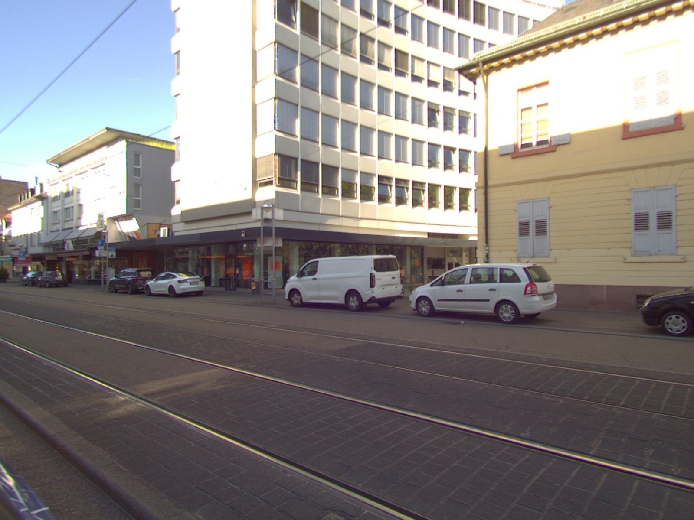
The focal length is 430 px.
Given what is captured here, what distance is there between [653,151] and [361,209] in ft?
62.7

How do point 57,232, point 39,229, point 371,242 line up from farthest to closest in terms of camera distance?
point 39,229 → point 57,232 → point 371,242

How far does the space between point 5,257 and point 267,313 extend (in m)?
76.2

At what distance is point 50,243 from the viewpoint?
53.0 meters

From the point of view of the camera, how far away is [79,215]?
47450mm

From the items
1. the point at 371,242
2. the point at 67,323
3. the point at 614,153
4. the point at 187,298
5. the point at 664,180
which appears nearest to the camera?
the point at 67,323

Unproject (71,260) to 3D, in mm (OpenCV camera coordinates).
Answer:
(-28592, 61, 45029)

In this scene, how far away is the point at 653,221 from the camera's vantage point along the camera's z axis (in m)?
13.0

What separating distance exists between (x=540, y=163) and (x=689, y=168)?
13.7 ft

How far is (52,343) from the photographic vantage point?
837 cm

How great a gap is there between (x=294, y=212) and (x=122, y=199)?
21742 mm

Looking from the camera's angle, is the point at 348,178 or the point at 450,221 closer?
the point at 348,178

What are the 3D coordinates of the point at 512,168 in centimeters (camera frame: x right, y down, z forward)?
(607, -326, 1581)

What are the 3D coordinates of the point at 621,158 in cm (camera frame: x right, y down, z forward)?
(863, -310, 1356)

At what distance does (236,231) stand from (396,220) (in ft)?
38.9

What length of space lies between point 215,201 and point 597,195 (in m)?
22.5

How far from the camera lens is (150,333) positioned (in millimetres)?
9642

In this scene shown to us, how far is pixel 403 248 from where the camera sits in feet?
111

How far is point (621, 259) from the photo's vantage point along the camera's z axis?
13532mm

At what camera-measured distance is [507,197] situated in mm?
15952

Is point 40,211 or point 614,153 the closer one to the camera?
point 614,153

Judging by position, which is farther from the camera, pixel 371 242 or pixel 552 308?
pixel 371 242

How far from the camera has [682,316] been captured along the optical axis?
9310 millimetres
